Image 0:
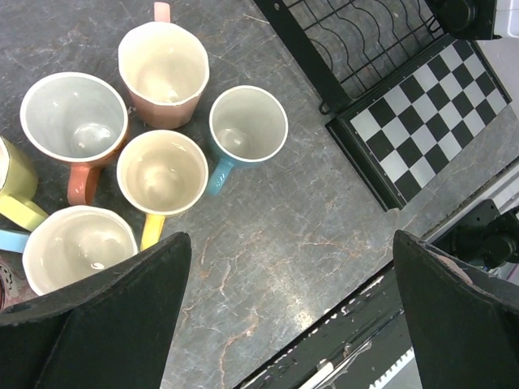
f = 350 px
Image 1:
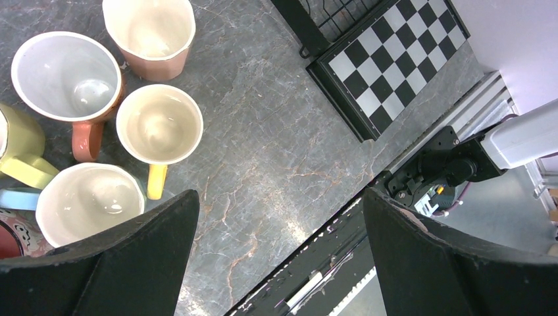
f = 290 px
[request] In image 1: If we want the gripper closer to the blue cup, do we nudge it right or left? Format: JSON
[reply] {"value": "left"}
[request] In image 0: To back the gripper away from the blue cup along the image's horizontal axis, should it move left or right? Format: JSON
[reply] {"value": "right"}
